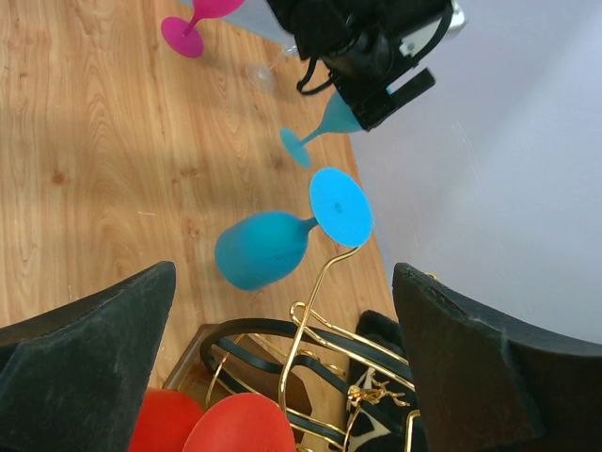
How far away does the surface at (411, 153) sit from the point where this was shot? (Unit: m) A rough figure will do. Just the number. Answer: 0.75
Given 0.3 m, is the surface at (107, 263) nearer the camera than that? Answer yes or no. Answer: no
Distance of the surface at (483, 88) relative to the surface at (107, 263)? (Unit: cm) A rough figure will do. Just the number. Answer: 66
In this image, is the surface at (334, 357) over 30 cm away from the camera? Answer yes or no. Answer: yes
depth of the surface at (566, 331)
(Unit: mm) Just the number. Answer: 568
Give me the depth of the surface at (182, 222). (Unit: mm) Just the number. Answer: 507
